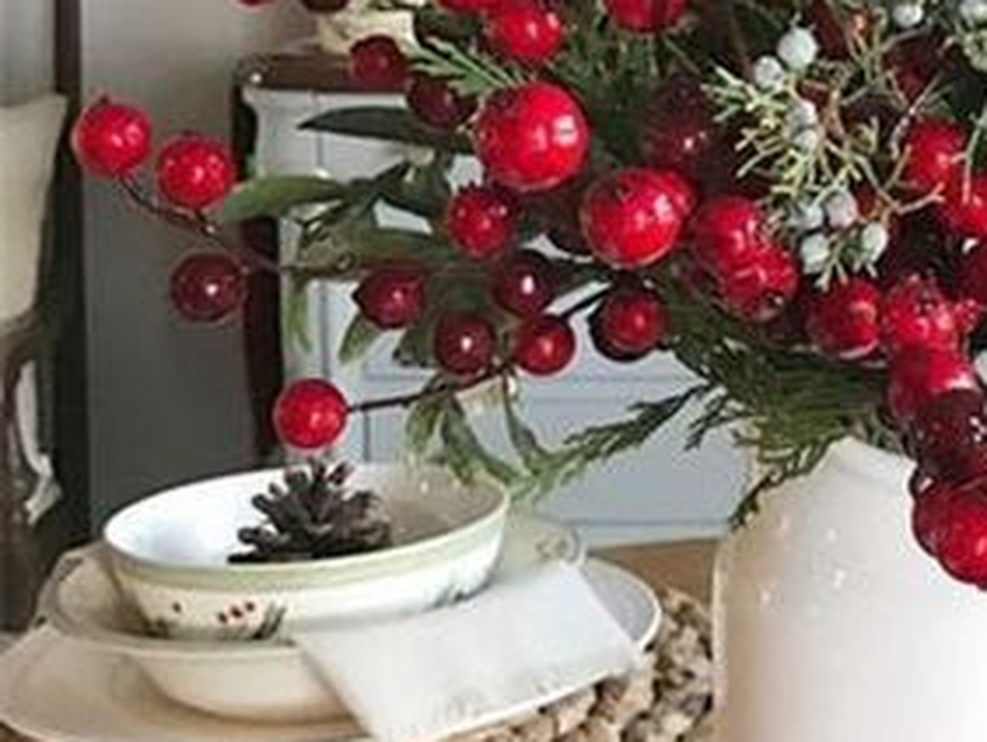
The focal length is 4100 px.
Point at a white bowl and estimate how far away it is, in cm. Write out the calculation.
Location: (239, 663)
Edge pixels: (64, 635), (575, 558)
Span in the image = sqrt((575 - 64)^2 + (635 - 558)^2) = 517 px
Actual span ≈ 22.2 cm
Distance = focal length * actual span / span in the image = 4100 * 22.2 / 517 = 176.1 cm
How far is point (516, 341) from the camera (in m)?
1.495
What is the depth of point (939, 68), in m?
1.442
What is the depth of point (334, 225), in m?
1.557
